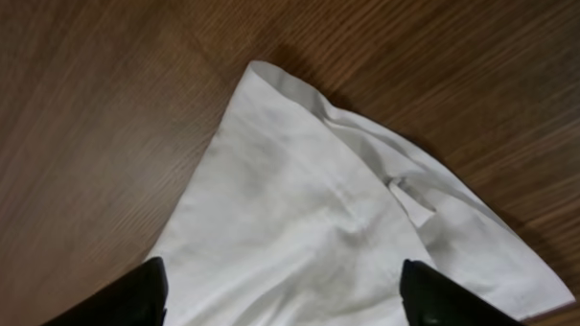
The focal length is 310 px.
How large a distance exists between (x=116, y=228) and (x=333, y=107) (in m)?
0.206

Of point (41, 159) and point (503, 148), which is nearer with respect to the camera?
point (503, 148)

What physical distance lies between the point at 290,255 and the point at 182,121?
114mm

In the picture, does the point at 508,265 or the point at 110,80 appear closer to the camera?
the point at 508,265

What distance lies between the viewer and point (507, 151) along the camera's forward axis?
0.513ft

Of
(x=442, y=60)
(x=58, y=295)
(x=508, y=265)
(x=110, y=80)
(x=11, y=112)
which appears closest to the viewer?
(x=442, y=60)

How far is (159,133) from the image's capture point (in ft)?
0.698

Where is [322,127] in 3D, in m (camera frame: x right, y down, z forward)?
(0.019, -0.020, 0.177)

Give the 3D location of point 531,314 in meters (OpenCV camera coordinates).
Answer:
(0.140, 0.087, 0.179)

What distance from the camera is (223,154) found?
197mm

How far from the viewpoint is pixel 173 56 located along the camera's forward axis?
190 mm

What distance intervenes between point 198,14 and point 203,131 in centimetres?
7.0

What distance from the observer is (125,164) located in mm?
231

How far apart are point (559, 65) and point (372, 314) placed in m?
0.172

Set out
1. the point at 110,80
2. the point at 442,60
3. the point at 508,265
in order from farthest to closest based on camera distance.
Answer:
the point at 110,80, the point at 508,265, the point at 442,60

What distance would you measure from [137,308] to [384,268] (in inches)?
5.98

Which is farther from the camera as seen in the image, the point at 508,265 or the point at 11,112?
the point at 11,112

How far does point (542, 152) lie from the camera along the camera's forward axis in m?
0.152

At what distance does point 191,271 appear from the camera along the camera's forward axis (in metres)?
0.241

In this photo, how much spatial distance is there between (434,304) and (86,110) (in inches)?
9.73

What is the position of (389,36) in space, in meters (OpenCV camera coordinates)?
(0.050, -0.063, 0.154)

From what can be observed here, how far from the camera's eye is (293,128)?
0.591ft

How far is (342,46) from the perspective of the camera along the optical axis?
0.531 feet
